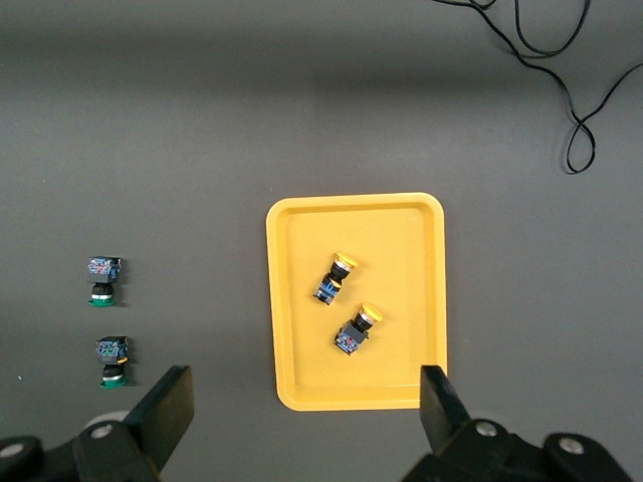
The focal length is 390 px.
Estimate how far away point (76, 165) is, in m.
0.626
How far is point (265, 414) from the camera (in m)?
0.649
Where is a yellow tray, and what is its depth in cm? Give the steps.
Pixel: (392, 231)
Opposite edges: (353, 196), (363, 409)
Apparent size = √((363 − 353)² + (409 − 196)²) = 213 px
Real size ≈ 33.3 cm
Depth = focal length × real size / apparent size = 390 × 33.3 / 213 = 61.0 cm
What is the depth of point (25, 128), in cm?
62.5
